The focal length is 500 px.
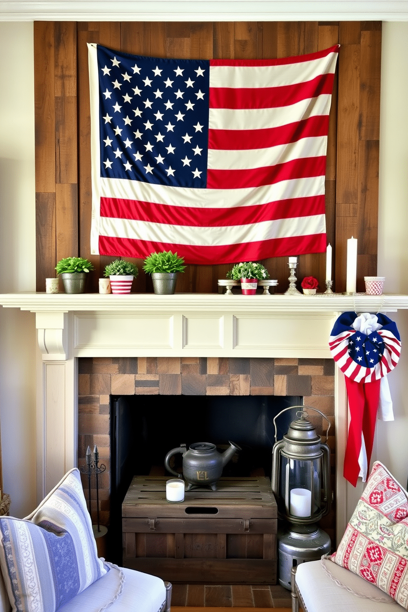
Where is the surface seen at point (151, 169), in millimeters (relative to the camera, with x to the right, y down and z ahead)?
(-271, -712, 2598)

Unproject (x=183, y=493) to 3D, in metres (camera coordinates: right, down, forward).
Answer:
(-0.10, 0.93, 2.48)

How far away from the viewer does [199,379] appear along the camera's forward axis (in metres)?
2.65

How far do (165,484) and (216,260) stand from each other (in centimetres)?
123

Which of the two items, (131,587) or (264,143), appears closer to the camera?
(131,587)

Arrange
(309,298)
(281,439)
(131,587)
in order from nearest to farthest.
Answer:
(131,587)
(309,298)
(281,439)

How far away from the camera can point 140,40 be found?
101 inches

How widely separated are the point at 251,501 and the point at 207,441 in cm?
53

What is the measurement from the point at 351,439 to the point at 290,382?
413mm

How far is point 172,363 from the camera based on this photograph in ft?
8.67

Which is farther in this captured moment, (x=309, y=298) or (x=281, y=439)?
(x=281, y=439)

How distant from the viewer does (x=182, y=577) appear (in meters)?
2.45

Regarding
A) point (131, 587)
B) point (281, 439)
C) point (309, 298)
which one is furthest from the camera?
point (281, 439)

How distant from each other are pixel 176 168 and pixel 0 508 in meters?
1.90

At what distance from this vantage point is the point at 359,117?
2.58 metres

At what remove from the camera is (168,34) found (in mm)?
2562

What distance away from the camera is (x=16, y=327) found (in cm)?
265

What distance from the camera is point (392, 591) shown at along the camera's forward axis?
5.73 feet

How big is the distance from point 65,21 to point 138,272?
1.33 metres

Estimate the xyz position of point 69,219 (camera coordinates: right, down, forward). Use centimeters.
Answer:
(-70, -45, 261)

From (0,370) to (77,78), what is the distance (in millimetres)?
1581

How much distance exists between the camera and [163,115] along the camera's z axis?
8.48 ft

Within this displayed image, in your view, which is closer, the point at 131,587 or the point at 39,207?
the point at 131,587
